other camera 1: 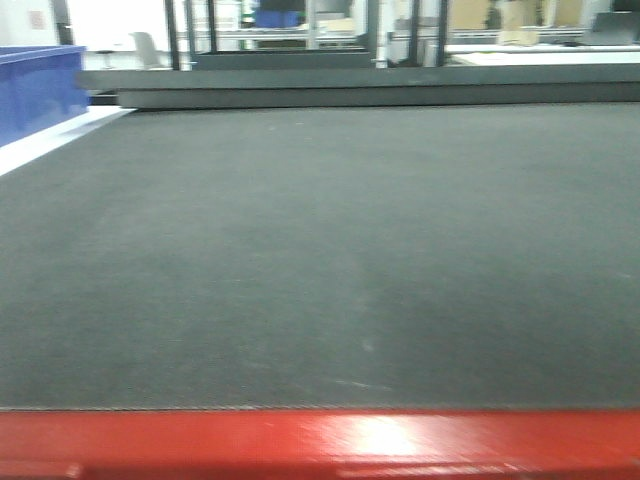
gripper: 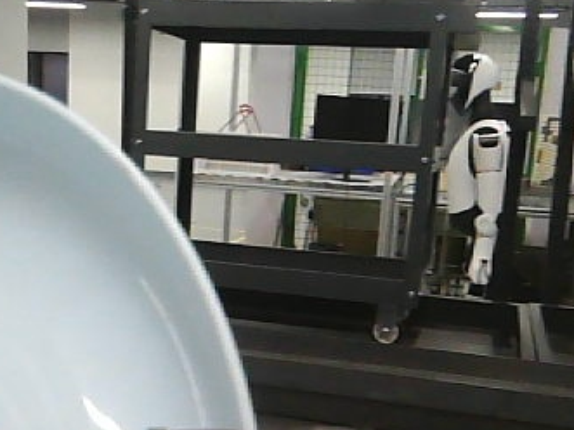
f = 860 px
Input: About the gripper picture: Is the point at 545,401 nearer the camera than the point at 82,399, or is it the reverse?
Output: The point at 82,399 is nearer the lens.
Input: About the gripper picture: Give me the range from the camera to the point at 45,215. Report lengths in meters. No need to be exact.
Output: About 0.17 m.
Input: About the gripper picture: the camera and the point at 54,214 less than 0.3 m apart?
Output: Yes
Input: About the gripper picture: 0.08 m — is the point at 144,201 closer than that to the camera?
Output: No
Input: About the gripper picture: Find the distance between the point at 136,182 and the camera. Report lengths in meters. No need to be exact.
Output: Looks like 0.15 m.
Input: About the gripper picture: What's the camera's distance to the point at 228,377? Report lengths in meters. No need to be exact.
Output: Depth: 0.14 m.
